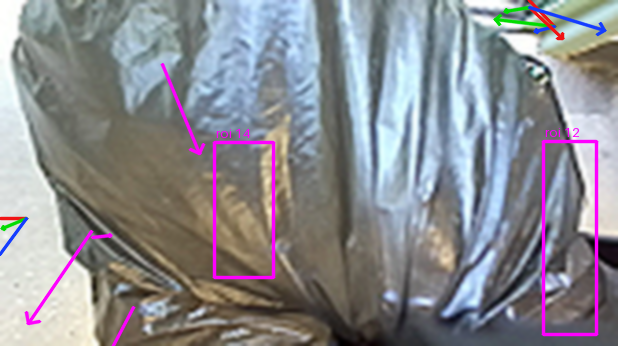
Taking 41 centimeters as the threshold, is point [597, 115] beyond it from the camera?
Yes.
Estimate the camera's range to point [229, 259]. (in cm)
13.9 centimeters.
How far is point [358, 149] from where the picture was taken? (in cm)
13.2 centimeters.
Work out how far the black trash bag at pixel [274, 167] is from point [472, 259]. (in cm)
8.8 centimeters.
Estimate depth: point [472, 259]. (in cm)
13.3 centimeters.
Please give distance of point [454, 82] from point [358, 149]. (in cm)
5.1 centimeters.
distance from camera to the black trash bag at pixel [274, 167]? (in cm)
13.6 centimeters.
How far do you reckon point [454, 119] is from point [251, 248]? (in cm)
9.9 centimeters.
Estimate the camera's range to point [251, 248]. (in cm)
13.5 centimeters.
